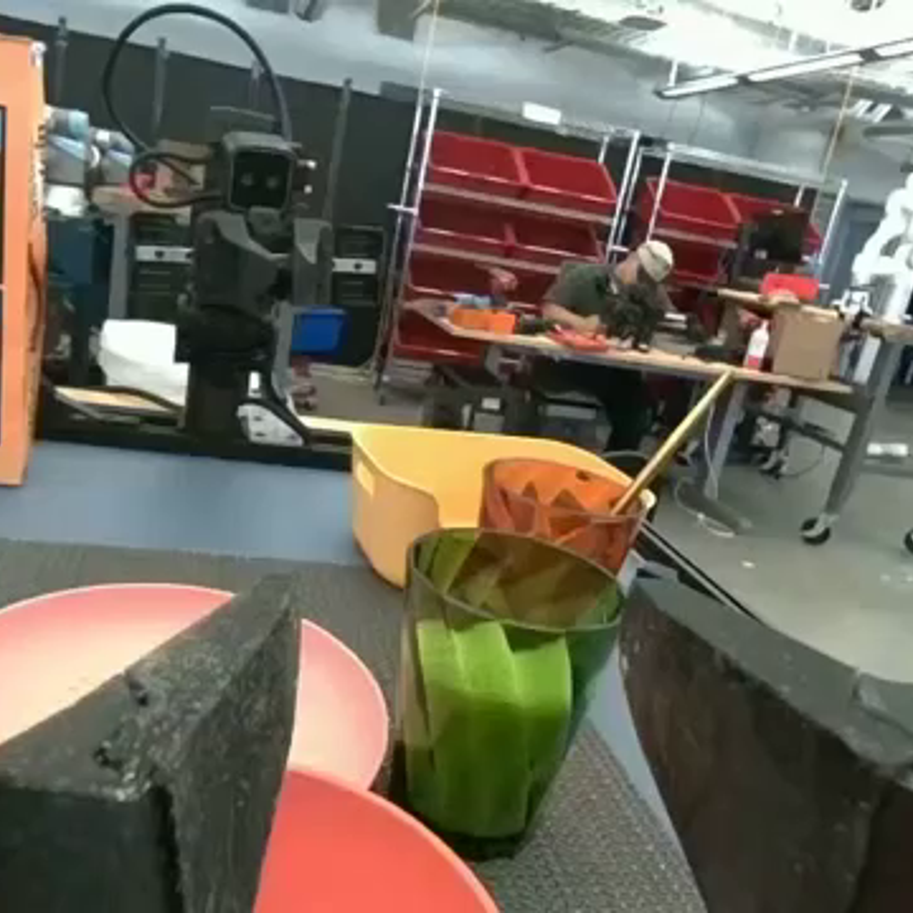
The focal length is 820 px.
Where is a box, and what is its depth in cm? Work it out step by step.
Pixel: (805, 343)
Opposite edges: (798, 377), (810, 307)
Size in pixels = sqrt((810 - 798)^2 + (377 - 307)^2) = 71 px
True size ≈ 27.8 cm
Distance = focal length * true size / size in pixels = 820 * 27.8 / 71 = 321.1 cm
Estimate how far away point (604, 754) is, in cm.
40.8
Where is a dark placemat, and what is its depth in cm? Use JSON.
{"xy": [602, 863], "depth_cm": 33.3}
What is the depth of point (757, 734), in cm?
7.3
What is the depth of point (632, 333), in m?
3.436
